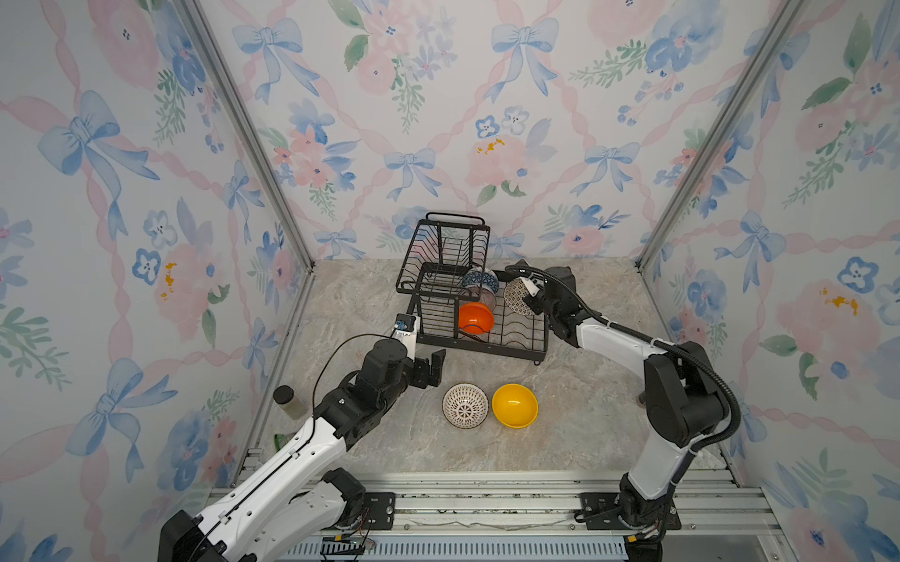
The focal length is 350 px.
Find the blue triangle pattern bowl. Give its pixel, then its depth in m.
(482, 276), 1.112 m
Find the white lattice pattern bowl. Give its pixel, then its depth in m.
(465, 403), 0.896 m
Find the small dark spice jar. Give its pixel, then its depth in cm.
(283, 394), 82.3 cm
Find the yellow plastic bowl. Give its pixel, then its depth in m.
(515, 406), 0.869 m
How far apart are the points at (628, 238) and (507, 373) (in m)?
0.66
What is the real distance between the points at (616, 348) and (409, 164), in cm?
73.0
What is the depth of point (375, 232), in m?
1.17
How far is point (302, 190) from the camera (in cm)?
104.0
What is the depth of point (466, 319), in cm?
100.9
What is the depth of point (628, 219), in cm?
113.5
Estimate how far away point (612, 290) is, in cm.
116.3
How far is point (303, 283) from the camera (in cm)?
123.3
